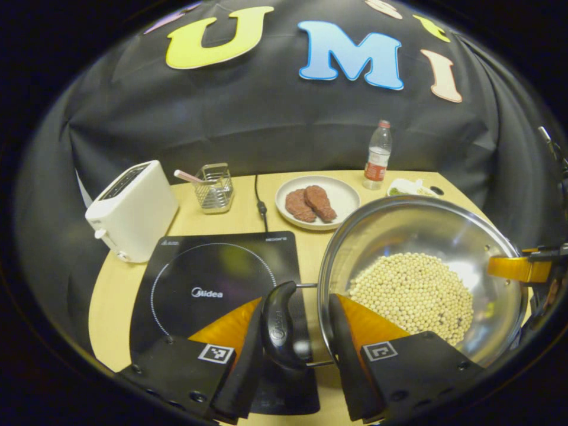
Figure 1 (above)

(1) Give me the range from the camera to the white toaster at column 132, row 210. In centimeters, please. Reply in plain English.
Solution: Depth: 30.1cm.
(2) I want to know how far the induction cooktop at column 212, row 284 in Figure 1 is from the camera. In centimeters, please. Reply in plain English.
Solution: Approximately 26.5cm.
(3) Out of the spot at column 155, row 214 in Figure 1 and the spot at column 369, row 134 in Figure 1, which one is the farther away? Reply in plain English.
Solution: The spot at column 369, row 134 in Figure 1, I'd say.
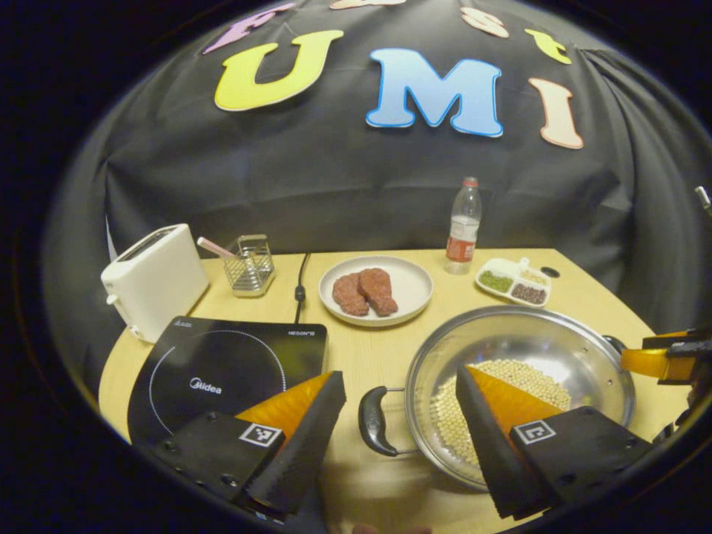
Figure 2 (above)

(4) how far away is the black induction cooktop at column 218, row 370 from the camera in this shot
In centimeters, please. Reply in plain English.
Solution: About 24.1cm.
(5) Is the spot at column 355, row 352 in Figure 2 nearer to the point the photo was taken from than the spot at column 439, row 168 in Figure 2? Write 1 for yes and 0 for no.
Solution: 1
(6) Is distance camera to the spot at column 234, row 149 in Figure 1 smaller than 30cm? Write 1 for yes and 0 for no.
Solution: 0
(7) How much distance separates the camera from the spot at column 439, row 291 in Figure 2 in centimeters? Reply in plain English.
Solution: I'd say 46.0cm.
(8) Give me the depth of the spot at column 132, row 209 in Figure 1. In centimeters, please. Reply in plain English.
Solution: Roughly 29.9cm.
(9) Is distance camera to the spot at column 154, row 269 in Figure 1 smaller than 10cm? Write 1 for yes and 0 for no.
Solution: 0
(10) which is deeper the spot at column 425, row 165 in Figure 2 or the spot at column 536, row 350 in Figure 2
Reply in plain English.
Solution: The spot at column 425, row 165 in Figure 2, I'd say.
